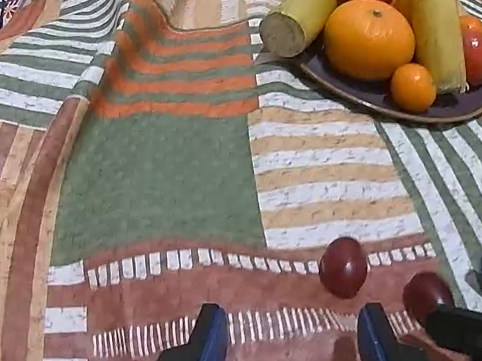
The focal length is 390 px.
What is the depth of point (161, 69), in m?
0.255
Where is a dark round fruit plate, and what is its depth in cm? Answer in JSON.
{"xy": [454, 107], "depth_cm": 27.7}
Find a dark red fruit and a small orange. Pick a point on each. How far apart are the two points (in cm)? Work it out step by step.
Dark red fruit: at (344, 265), depth ≈ 16.9 cm
Small orange: at (412, 87), depth ≈ 24.7 cm
Gap in the image plane ≈ 12.3 cm
Depth gap = 24.7 - 16.9 = 7.8 cm
Straight-line distance = √(gap in the image plane² + depth gap²) = √(12.3² + 7.8²) = 14.6 cm
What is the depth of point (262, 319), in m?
0.150
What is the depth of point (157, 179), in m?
0.195
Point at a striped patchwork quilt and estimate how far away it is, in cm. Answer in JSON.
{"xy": [104, 164], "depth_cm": 19.5}
